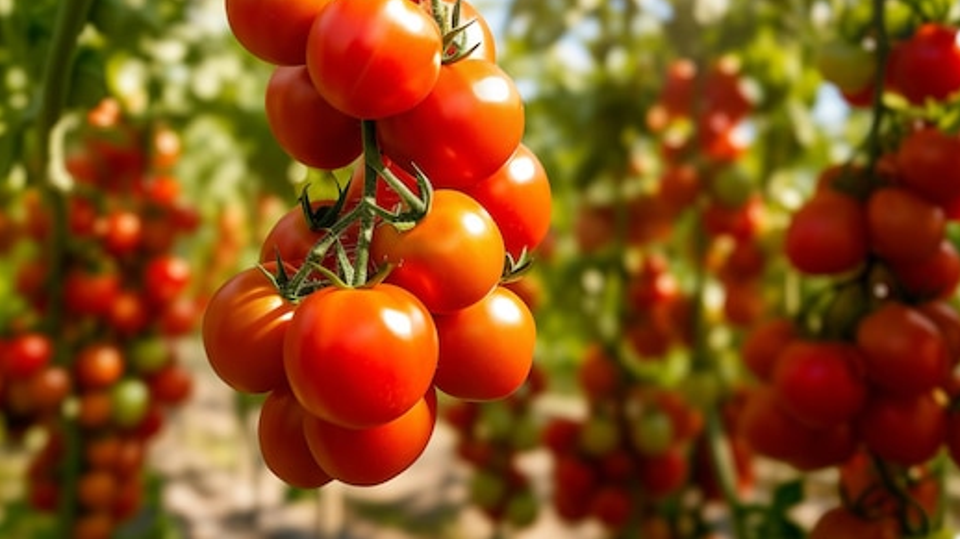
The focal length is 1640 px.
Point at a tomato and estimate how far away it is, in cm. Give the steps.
Position in the image: (360, 354)
Edges: (286, 371), (436, 338)
Apparent span = √((436 − 286)² + (371 − 338)²) = 154 px
True span ≈ 5.2 cm
Depth = focal length × true span ÷ apparent span = 1640 × 5.2 ÷ 154 = 55.4 cm
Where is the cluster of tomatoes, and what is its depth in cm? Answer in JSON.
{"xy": [399, 206], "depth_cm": 57.5}
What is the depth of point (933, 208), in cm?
91.0
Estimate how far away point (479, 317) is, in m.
0.593
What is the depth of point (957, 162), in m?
0.897
